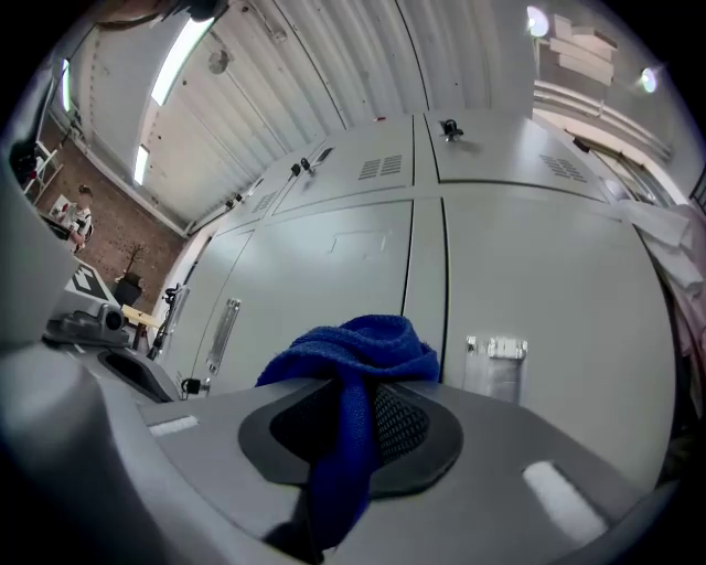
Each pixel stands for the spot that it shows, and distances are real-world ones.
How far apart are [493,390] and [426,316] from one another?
65 mm

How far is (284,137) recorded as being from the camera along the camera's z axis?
1353mm

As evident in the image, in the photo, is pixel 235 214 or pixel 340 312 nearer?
pixel 340 312

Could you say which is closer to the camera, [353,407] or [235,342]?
[353,407]

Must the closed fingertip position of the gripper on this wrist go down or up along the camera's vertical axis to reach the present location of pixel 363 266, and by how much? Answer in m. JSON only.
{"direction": "up", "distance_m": 0.069}

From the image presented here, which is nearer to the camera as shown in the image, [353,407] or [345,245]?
[353,407]

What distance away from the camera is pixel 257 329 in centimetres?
17.0

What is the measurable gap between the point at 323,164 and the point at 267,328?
0.360 meters

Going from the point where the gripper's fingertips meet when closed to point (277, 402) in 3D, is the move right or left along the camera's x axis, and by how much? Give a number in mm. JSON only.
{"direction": "left", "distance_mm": 25}

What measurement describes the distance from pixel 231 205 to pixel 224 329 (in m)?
0.433

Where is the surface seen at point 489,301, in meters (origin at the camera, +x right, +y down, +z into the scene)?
(0.095, 0.012, 0.097)

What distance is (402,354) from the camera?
0.089 metres

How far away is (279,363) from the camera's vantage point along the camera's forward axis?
0.307 ft

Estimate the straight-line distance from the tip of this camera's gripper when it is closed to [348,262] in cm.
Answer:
9.4

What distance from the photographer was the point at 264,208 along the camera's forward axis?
1.104 feet

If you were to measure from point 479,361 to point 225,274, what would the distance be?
372 millimetres

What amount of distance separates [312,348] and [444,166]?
26.1cm

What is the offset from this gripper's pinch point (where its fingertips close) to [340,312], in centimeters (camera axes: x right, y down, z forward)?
(-0.4, -2.8, 3.4)

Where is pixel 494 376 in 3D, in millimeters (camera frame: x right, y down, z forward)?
(86, 56, 75)

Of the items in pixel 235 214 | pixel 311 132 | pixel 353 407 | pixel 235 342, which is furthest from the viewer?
pixel 311 132

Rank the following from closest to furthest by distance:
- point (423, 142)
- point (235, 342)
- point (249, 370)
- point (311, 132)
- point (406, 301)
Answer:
point (406, 301), point (249, 370), point (235, 342), point (423, 142), point (311, 132)

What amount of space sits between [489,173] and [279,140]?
6.947 ft

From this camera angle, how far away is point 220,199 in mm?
2333

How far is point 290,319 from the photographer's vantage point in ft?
0.519

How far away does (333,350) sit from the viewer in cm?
9.4

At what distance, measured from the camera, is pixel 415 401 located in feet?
0.204

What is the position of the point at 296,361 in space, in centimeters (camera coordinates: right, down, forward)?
(-3.4, 4.7, 9.2)
